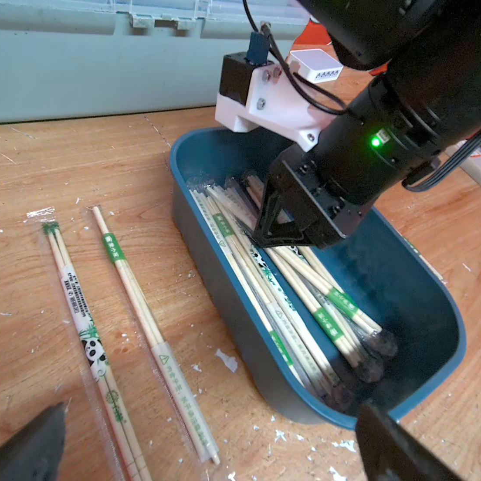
In a per-half count of items, which half's total, right or left, does the dark blue storage box located at <418, 290> not add to?
A: left
B: right
A
Turned upside down, would this picture show the paired disposable chopsticks located at <279, 290> on the gripper's right?
A: yes
B: no
B
